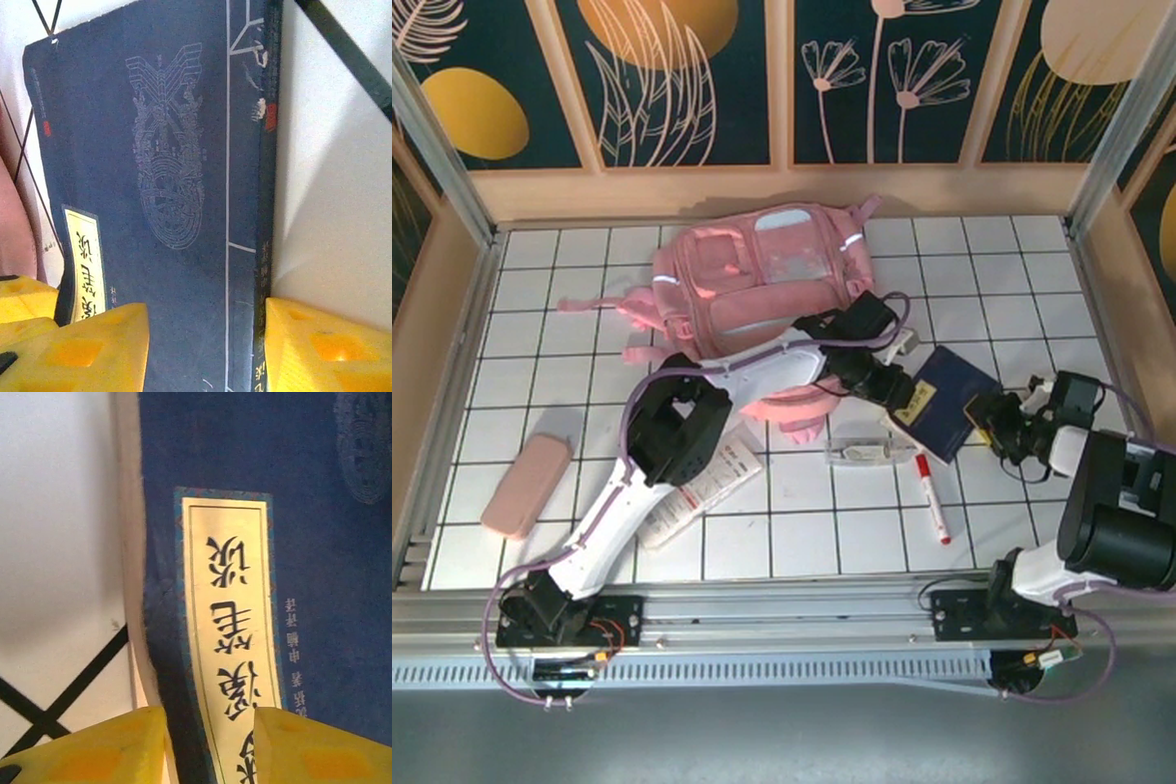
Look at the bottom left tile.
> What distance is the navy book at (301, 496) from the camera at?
12.4 centimetres
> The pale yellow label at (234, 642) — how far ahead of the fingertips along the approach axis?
2.2 centimetres
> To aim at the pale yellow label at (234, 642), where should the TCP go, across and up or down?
right by 0.7 centimetres and up by 0.9 centimetres
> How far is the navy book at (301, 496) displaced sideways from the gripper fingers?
right by 3.0 centimetres
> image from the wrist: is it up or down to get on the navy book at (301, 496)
up
